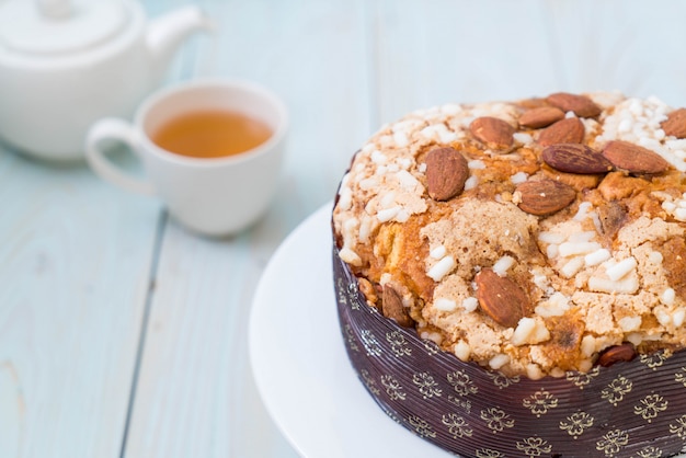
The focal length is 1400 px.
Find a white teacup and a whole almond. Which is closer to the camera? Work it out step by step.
White teacup: at (193, 176), depth ≈ 65.6 cm
Whole almond: at (575, 159), depth ≈ 52.8 cm
Depths: 52.8 < 65.6
Closer: whole almond
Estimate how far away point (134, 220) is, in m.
0.70
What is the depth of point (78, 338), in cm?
64.6
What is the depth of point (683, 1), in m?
0.82
